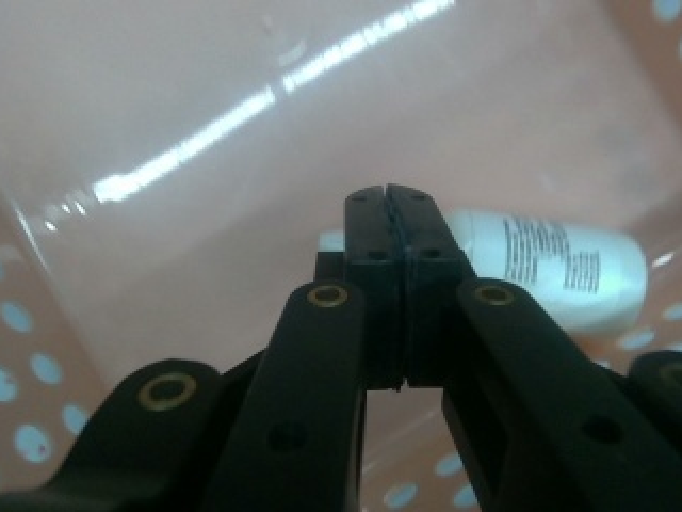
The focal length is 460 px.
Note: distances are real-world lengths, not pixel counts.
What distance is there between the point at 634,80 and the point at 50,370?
19.3cm

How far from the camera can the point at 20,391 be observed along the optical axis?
0.365 feet

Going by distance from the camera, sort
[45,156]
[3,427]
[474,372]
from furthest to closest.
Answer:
[45,156]
[3,427]
[474,372]

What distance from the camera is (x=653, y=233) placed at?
0.15 m

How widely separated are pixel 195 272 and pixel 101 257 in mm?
29

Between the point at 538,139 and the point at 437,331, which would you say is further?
the point at 538,139

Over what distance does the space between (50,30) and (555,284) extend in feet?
0.54

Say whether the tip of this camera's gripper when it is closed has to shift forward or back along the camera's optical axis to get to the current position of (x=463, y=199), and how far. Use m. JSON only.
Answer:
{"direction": "forward", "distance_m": 0.038}

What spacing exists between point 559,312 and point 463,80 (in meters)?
0.08

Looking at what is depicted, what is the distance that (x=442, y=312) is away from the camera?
0.273ft

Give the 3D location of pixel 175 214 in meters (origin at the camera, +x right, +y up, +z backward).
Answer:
(-0.051, 0.013, -0.144)

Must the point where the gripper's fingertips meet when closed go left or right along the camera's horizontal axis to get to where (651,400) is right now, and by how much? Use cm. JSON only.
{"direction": "right", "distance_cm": 3.0}

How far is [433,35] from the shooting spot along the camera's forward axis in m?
0.15

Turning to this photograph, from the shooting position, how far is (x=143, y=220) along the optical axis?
0.474ft

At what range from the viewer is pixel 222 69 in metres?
0.15

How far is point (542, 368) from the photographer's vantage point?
0.06 meters

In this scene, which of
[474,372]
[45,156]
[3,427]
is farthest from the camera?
[45,156]

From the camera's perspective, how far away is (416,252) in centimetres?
8.5

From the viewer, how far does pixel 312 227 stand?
14.5cm

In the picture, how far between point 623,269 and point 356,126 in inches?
3.38

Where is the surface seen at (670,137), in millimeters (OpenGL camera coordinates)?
(107, 39, -145)

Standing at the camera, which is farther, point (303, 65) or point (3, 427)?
point (303, 65)

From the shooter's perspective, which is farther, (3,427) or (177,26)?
(177,26)

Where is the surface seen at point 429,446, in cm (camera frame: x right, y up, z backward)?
(2.5, -5.5, -13.1)

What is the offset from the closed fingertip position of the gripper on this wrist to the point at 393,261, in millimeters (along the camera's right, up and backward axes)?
(0, -5, 23)

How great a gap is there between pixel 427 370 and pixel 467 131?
0.09 meters

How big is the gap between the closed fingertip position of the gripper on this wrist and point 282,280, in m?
0.05
